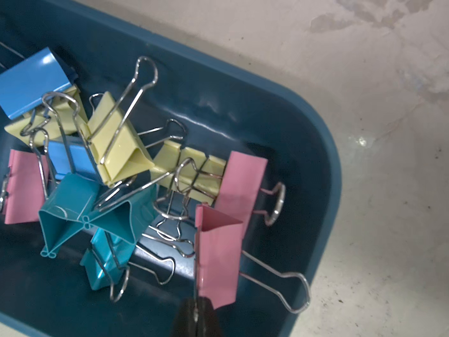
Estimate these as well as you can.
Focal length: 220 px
the pink clip at <25, 190> real-world length: 5.0 centimeters.
more remote of the yellow clip at <127, 161> and the pink clip at <25, 190>: The pink clip.
